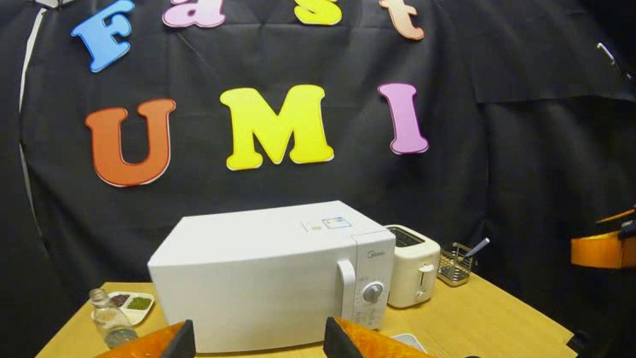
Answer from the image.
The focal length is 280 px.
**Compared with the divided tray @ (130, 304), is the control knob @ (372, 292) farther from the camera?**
No.

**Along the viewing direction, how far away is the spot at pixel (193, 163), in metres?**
0.736 metres.

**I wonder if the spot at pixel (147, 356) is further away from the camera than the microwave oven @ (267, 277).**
No.

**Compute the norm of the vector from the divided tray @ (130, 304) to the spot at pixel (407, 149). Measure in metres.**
1.002 metres.

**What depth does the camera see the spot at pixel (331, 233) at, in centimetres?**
43.1 centimetres.

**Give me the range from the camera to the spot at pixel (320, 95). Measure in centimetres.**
85.3 centimetres.

